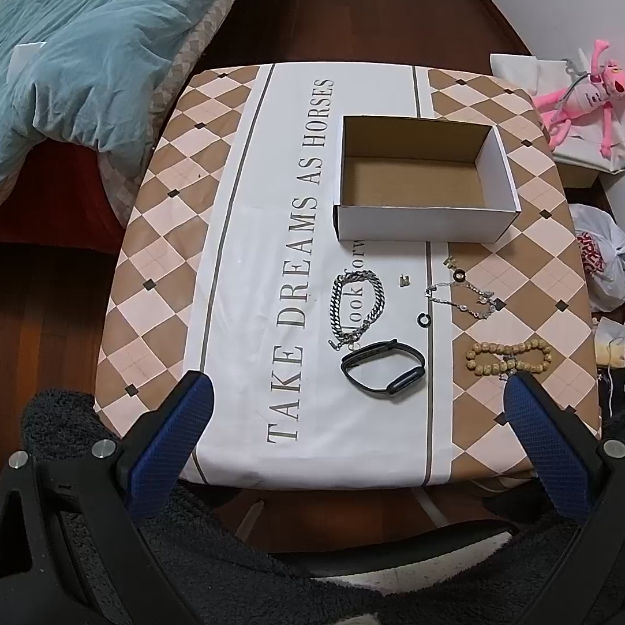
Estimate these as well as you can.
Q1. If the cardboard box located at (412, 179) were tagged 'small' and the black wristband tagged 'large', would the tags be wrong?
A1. yes

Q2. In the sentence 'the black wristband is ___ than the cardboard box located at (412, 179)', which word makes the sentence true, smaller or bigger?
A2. smaller

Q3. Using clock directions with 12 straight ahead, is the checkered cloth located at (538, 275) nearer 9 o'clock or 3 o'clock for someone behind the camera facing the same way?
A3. 3 o'clock

